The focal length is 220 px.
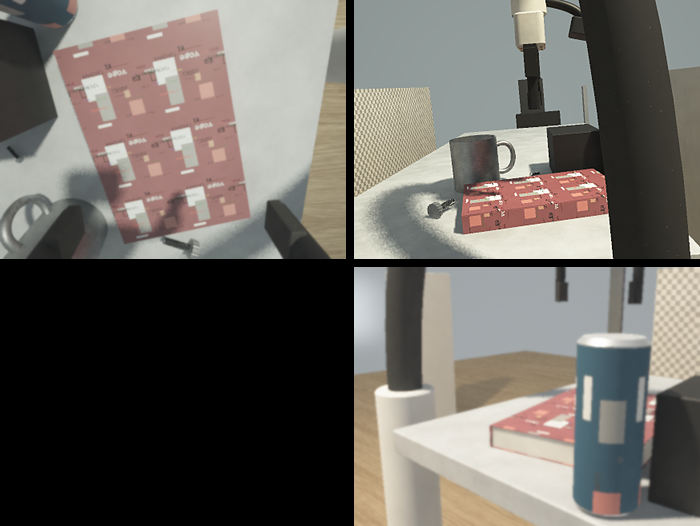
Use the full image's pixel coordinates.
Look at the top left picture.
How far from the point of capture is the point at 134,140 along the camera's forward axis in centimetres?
23.4

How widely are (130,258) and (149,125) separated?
20.8 cm

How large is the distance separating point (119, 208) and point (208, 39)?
0.211 metres

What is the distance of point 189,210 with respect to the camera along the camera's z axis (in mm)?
260

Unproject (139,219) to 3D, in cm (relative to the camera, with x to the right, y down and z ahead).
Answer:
(-4.1, 10.9, 26.2)

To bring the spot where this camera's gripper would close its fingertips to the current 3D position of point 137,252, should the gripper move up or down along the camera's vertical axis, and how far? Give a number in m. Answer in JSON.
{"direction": "down", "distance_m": 0.129}

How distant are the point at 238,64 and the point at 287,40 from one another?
5.7cm

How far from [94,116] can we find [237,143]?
156 millimetres

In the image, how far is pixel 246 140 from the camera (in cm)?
26.4

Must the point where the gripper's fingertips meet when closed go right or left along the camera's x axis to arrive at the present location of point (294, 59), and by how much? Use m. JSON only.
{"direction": "right", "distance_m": 0.134}

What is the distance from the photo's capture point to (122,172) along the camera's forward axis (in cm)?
24.4

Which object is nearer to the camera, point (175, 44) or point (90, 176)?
point (175, 44)

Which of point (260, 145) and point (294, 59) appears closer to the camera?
point (294, 59)

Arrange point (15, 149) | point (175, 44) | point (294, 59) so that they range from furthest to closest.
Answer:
point (15, 149), point (294, 59), point (175, 44)

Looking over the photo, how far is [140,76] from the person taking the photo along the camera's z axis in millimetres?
215

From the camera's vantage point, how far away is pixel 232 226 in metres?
0.299

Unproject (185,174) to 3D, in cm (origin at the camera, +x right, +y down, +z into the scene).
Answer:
(1.4, 5.2, 24.6)

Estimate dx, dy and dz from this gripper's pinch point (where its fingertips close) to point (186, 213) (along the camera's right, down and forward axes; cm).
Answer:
(1.5, 5.7, 15.0)

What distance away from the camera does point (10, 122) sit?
17.6 centimetres

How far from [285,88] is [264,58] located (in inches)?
1.75

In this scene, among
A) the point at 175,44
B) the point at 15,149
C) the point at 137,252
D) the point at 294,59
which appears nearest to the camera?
the point at 175,44

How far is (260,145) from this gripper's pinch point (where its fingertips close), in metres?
0.190

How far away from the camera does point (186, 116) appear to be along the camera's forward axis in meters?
0.228

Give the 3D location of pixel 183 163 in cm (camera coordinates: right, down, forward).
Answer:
(1.3, 3.8, 24.2)

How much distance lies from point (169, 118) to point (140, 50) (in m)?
0.072

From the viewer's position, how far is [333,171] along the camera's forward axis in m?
1.137

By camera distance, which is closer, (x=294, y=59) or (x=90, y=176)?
(x=294, y=59)
